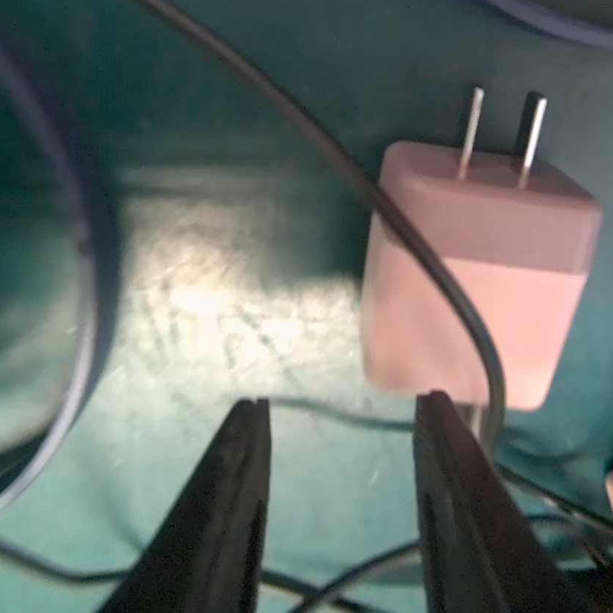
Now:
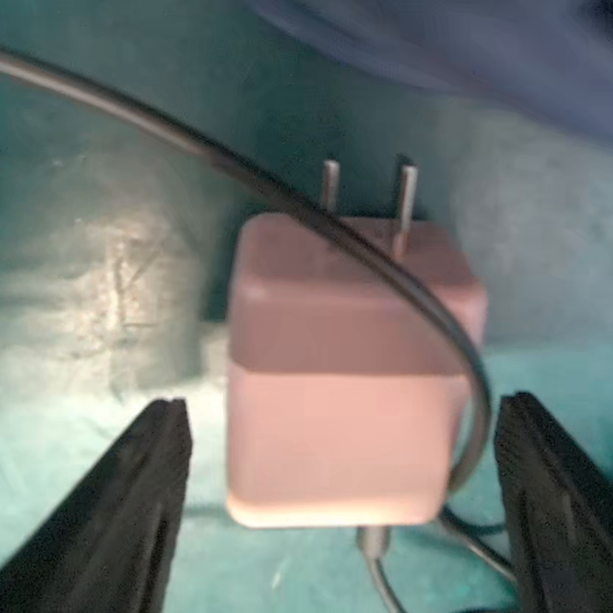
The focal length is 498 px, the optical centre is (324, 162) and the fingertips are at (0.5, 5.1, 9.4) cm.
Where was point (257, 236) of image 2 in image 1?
[402, 152]
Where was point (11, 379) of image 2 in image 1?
[181, 262]
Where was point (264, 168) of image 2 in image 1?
[417, 94]
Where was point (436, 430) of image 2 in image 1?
[554, 322]
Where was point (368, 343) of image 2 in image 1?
[501, 235]
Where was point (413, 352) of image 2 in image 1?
[539, 249]
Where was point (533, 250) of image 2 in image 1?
out of view
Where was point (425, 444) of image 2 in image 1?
[542, 332]
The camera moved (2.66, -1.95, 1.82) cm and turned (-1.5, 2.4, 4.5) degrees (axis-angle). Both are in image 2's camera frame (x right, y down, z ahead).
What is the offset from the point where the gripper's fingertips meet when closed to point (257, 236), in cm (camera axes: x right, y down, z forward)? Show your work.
Match in image 1: (402, 152)
Lens distortion: small
With the camera's turn undone = (402, 152) rotated by (1.5, -2.4, -4.5) degrees = (379, 134)
Disparity in x = 379 − 257 = 122 px
Pixels from centre = 379 − 324 = 55 px
Depth = (focal length × move right − pixels from centre × move ahead) / disparity = (498 × 2.66 − 55 × 1.82) / 122 = (1324.68 − 100.1) / 122 = 1224.58 / 122 = 10.0 cm
Right of the camera = (x − centre x) × depth / focal length = (257 − 324) × 10.0 / 498 = -1.3 cm
Down from the camera = (y − centre y) × depth / focal length = (236 − 162) × 10.0 / 498 = 1.5 cm
From the fingertips = (right, down, depth) − fingertips = (-1.3, 1.5, 10.0) − (0.5, 5.1, 9.4) = (-1.8, -3.6, 0.6) cm
Between the fingers? no
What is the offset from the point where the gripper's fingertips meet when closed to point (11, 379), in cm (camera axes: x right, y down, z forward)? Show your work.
Match in image 1: (181, 262)
Lens distortion: small
With the camera's turn undone = (181, 262) rotated by (1.5, -2.4, -4.5) degrees = (167, 261)
Disparity in x = 167 − 11 = 156 px
Pixels from centre = 167 − 324 = -157 px
Depth = (focal length × move right − pixels from centre × move ahead) / disparity = (498 × 2.66 − (-157) × 1.82) / 156 = (1324.68 − (-285.74)) / 156 = 1610.42 / 156 = 10.3 cm
Right of the camera ≈ -6.5 cm
Down from the camera ≈ 4.2 cm
From the fingertips = (right, down, depth) − fingertips = (-6.5, 4.2, 10.3) − (0.5, 5.1, 9.4) = (-7.0, -0.9, 0.9) cm
Between the fingers? no
